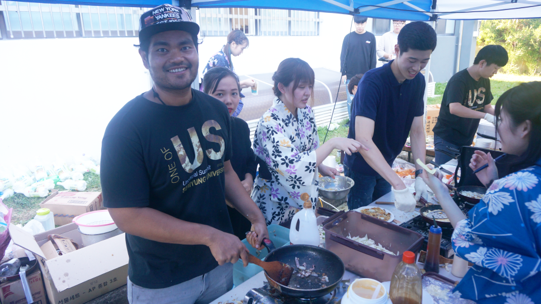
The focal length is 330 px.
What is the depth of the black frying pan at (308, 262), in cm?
152.3
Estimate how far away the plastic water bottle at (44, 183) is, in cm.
477.0
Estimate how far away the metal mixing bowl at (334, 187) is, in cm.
331.6
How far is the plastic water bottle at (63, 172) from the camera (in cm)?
512.1
